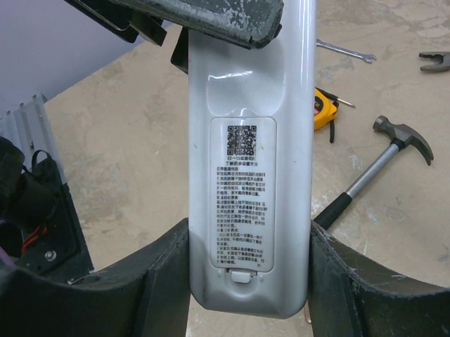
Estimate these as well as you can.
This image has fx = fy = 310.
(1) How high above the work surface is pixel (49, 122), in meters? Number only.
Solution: 0.000
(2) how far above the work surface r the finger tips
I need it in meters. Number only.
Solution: 0.201
